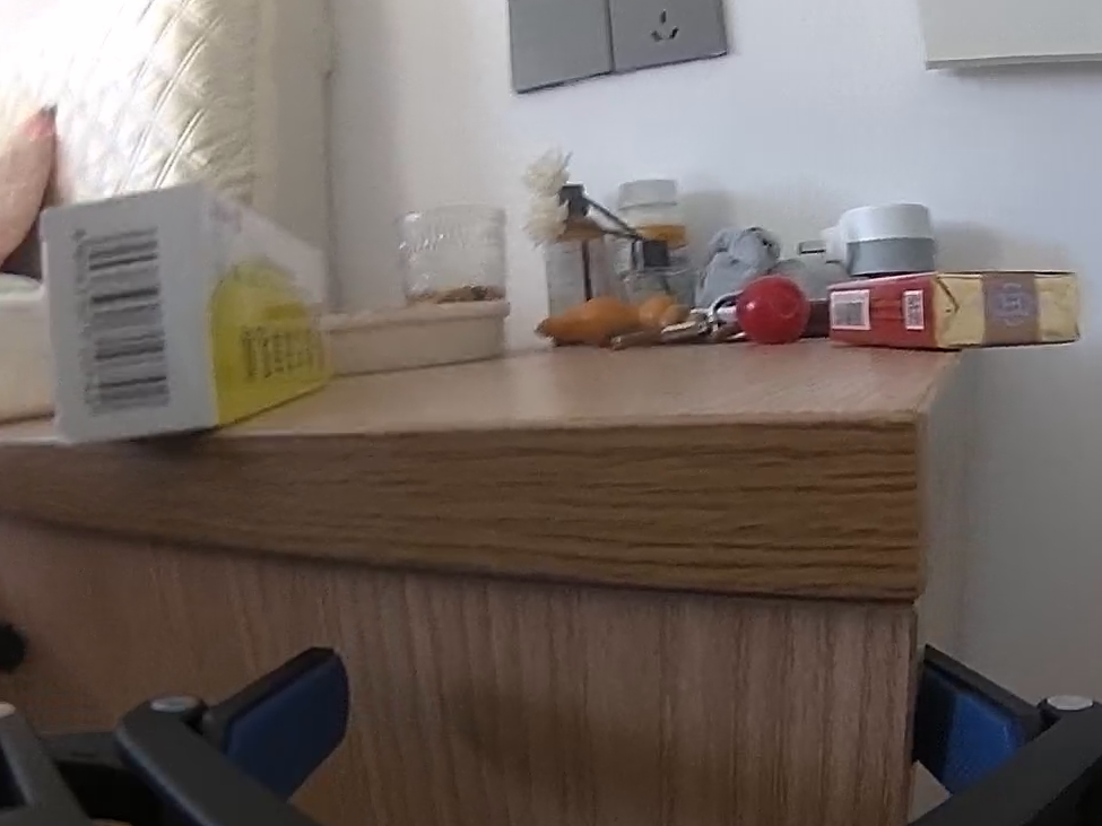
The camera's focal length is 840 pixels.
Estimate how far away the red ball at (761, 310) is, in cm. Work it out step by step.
Real size ≈ 3.1 cm
Edges: (736, 310), (808, 310)
Size in pixels = 808 - 736 = 72 px
Depth = focal length × real size / size in pixels = 840 × 3.1 / 72 = 36.2 cm
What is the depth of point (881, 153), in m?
0.527
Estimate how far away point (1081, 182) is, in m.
0.474
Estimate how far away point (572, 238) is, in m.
0.562
